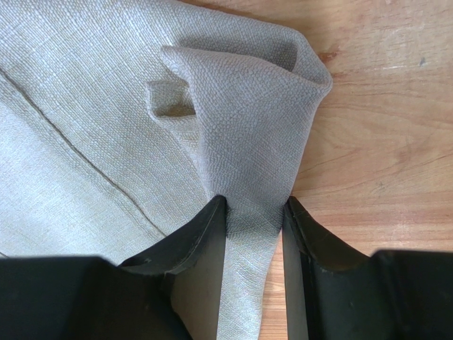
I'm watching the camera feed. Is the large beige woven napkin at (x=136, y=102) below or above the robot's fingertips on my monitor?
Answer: Above.
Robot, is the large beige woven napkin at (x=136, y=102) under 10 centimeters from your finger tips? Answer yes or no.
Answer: Yes.
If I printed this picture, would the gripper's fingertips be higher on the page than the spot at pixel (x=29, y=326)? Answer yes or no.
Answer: Yes.
